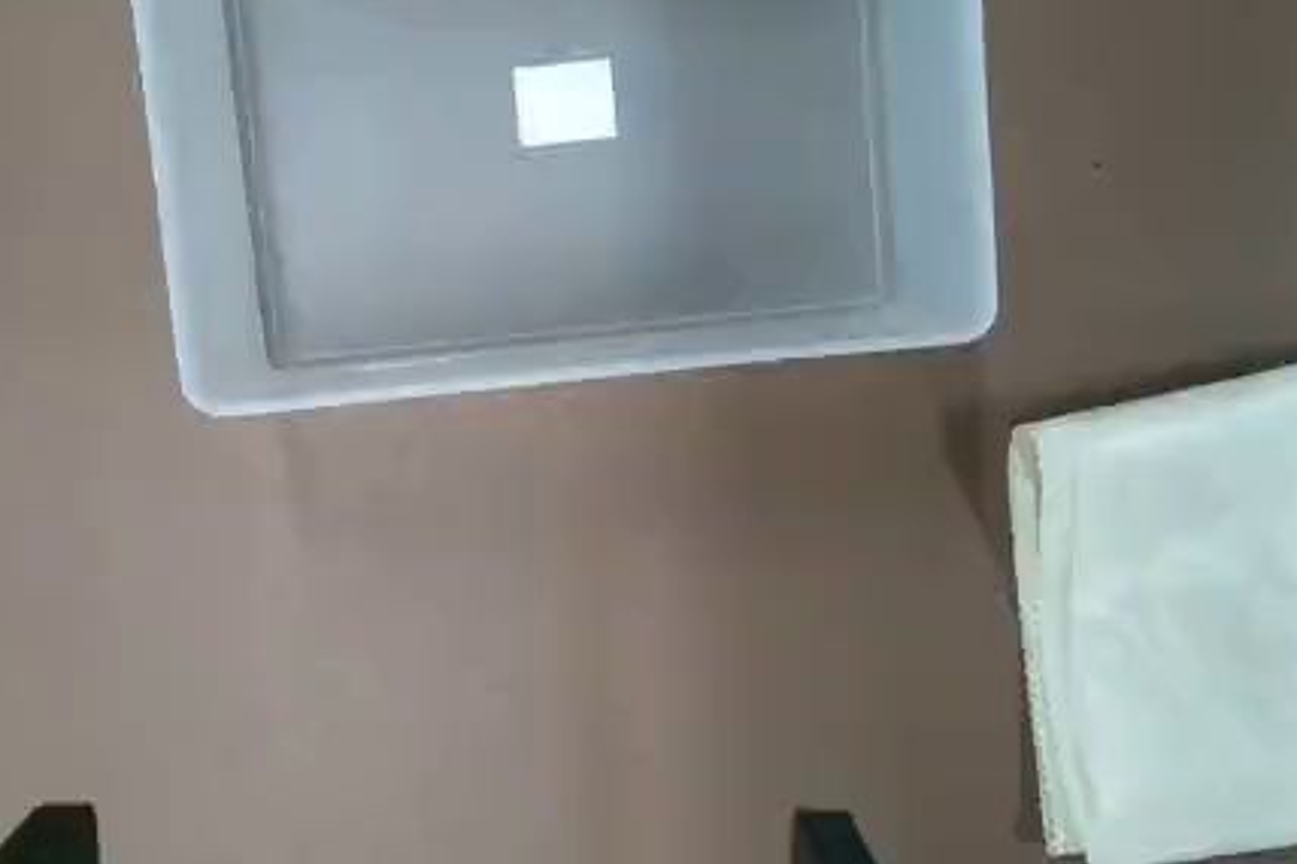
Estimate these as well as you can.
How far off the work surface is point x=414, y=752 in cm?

0.0 cm

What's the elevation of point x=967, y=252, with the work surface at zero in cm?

8.9 cm

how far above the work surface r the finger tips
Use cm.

41.8 cm

